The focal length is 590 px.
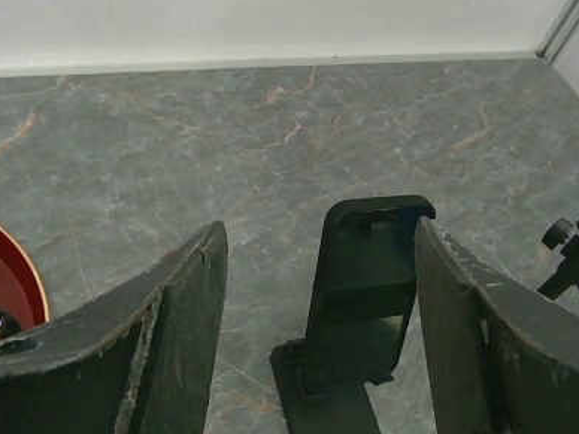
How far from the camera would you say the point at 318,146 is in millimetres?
663

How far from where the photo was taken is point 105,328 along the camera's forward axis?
0.085m

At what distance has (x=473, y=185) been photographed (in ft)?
2.238

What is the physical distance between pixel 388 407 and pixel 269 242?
0.600ft

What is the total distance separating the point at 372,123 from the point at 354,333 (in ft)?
1.202

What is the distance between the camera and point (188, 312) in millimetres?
110

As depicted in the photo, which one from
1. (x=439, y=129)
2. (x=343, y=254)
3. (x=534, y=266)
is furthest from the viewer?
(x=439, y=129)

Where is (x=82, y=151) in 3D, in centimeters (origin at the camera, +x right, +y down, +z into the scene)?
(-20.2, -6.5, 58.4)

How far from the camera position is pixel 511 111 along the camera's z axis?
0.793 metres

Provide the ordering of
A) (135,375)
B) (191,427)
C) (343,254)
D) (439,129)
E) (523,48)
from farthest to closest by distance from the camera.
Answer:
(523,48) > (439,129) > (343,254) > (191,427) > (135,375)

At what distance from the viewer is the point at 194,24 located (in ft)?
2.243

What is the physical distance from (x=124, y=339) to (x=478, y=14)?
0.866 m

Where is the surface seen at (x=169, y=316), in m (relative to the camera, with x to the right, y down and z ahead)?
(-0.019, 0.016, 0.097)

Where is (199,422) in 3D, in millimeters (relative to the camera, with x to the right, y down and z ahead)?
(-18, 41, 122)

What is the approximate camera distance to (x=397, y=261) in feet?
1.249

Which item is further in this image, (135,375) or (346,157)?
(346,157)

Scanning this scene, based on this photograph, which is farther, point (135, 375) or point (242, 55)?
point (242, 55)

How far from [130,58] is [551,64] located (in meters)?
0.683

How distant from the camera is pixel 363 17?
2.497 ft

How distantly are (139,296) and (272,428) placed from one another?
39.3cm

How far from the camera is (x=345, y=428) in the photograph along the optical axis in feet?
1.528

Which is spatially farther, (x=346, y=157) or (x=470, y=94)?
(x=470, y=94)

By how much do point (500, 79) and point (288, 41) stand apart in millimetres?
328
